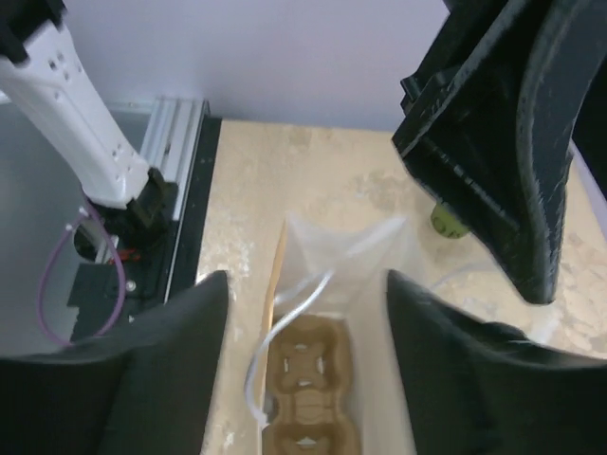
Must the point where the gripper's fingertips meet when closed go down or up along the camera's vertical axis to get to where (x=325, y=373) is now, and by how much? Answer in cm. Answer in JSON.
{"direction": "down", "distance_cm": 16.7}

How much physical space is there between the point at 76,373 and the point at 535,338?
2.119 ft

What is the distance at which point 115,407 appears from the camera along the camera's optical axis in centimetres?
6.2

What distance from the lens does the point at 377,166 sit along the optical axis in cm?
68.7

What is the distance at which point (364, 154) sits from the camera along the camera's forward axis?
2.288 feet

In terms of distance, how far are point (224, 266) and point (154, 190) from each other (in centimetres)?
15.5

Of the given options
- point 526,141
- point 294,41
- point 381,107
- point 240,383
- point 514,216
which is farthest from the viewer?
point 381,107

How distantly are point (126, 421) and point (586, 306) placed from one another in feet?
2.347

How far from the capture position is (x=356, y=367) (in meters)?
0.504

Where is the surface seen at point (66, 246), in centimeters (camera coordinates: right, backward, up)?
(-36.6, -55.4, -2.0)

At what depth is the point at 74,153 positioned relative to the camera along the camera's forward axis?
37.0cm

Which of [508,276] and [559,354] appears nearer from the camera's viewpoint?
[559,354]

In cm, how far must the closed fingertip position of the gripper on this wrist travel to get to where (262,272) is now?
42.9

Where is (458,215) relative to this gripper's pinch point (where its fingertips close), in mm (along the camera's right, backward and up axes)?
(62, -3, 25)

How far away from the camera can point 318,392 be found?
1.545 ft

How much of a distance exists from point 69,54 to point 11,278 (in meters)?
0.374

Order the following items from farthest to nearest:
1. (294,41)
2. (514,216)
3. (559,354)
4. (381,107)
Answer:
(381,107)
(294,41)
(514,216)
(559,354)

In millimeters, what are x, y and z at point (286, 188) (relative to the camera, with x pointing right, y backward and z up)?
(-42, -647, 78)

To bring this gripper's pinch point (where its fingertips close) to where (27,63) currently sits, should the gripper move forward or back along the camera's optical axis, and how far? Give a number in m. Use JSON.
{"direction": "forward", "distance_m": 0.130}

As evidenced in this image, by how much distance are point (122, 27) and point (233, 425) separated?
614 mm

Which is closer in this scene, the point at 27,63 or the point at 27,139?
the point at 27,63

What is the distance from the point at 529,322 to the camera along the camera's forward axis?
1.875 feet

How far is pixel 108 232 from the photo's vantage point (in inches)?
19.49

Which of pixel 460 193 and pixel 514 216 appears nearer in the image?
pixel 514 216

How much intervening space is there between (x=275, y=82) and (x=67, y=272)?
1.503ft

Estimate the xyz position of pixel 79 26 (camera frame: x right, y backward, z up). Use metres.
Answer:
(-0.366, -0.582, 0.328)

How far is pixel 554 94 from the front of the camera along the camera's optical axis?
0.093 metres
